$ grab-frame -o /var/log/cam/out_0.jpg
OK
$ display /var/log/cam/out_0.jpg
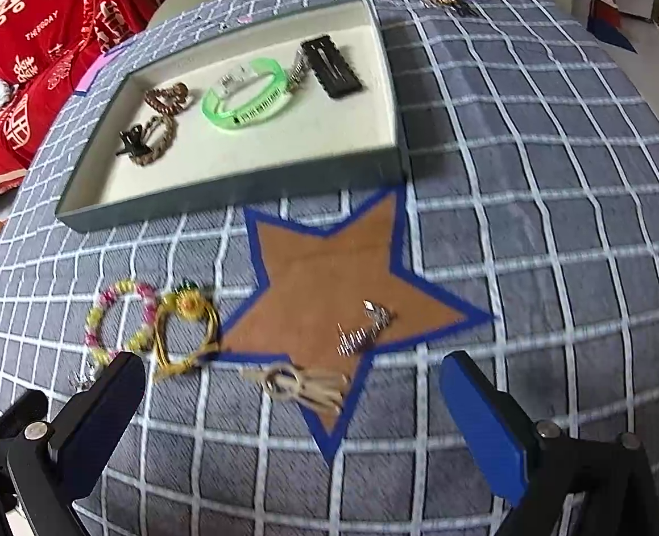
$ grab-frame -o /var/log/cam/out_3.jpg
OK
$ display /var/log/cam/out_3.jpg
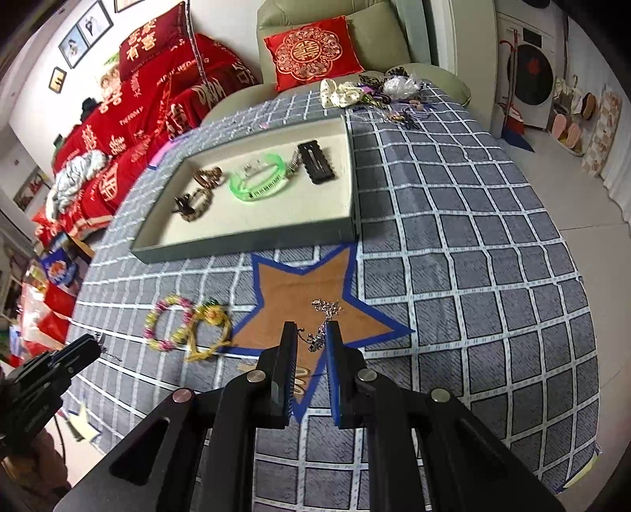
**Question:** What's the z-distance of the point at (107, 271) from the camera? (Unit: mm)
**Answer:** 319

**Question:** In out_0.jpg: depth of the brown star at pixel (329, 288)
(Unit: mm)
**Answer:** 188

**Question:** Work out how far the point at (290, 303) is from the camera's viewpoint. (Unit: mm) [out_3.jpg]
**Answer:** 202

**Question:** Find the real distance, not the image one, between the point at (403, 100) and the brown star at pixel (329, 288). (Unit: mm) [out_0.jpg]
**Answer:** 150

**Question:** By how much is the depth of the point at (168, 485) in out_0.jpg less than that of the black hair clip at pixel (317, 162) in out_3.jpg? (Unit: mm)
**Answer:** 119

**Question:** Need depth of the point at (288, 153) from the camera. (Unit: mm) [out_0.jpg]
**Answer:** 233

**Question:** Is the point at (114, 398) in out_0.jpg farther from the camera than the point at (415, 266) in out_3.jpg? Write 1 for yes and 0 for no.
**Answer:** 0

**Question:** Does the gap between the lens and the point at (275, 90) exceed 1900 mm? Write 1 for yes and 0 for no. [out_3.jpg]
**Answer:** 0

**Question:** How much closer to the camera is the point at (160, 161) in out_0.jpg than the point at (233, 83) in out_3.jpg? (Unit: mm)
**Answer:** 840

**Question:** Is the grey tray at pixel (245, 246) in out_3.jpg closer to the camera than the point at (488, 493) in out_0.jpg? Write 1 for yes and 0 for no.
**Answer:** 0

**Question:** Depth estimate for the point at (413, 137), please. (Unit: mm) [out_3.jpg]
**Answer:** 280

